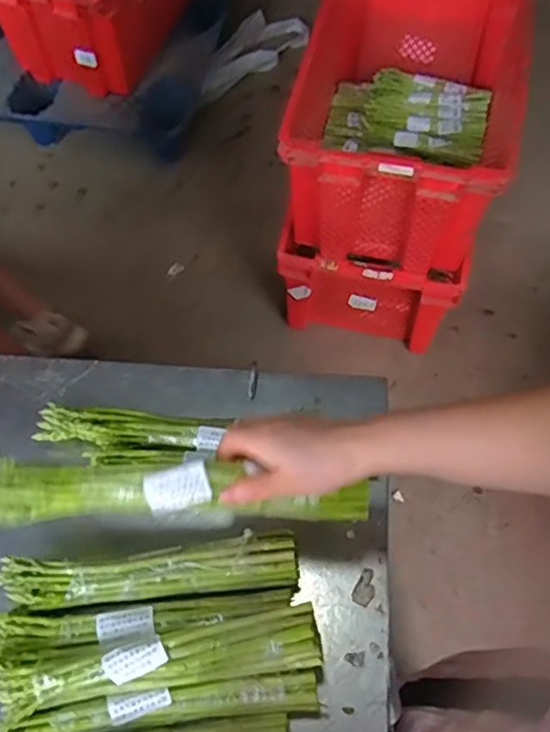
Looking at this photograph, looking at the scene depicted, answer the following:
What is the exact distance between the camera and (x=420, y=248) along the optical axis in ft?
4.217

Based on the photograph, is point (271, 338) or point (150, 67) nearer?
point (271, 338)

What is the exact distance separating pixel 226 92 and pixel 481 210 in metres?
1.182

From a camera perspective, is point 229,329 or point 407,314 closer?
point 407,314

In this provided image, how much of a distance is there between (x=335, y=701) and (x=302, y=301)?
1.087 m

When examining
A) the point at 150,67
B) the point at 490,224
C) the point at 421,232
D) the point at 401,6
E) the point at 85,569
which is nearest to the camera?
the point at 85,569

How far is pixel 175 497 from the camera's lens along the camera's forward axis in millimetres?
475

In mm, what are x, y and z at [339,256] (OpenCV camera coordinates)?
(139, -235, 1365)

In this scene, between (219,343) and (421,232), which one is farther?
(219,343)

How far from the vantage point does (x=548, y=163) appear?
1.739 metres

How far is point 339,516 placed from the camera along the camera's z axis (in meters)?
0.486

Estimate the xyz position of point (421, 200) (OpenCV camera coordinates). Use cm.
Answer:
(26.0, -29.1, 113.0)

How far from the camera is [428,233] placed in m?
1.210

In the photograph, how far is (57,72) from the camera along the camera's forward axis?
177.4 centimetres

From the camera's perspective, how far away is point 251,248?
167.7cm

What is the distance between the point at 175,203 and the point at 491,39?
83.8 centimetres

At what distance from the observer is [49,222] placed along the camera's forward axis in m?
1.761

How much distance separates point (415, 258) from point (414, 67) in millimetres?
487

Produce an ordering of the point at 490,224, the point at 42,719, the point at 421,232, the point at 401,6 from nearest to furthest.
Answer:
the point at 42,719
the point at 421,232
the point at 401,6
the point at 490,224

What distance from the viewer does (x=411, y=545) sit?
1287mm

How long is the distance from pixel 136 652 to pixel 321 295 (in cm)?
106.9

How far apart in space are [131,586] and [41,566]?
8.4 cm

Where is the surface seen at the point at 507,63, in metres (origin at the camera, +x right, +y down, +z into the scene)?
(0.478, -0.617, 1.337)
